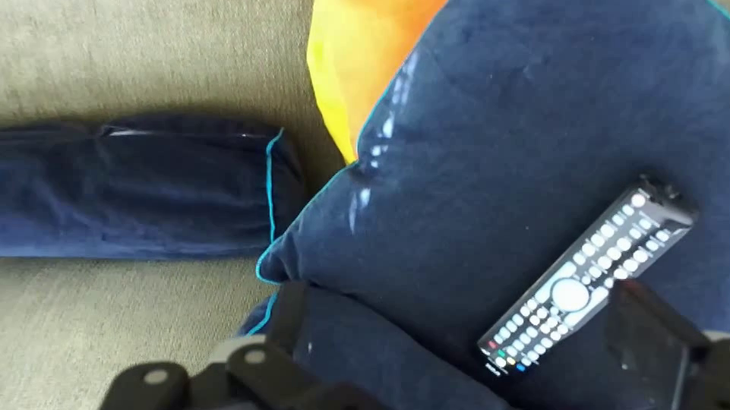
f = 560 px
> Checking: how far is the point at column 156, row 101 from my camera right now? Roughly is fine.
It's about 72 cm away.
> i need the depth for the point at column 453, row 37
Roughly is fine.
Roughly 42 cm.
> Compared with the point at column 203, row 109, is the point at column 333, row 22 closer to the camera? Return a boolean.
True
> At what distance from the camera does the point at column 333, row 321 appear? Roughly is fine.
Approximately 49 cm.
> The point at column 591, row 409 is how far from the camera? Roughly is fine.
It's 49 cm away.
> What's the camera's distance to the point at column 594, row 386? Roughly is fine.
About 47 cm from the camera.
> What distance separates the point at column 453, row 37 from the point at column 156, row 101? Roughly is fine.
That's roughly 45 cm.
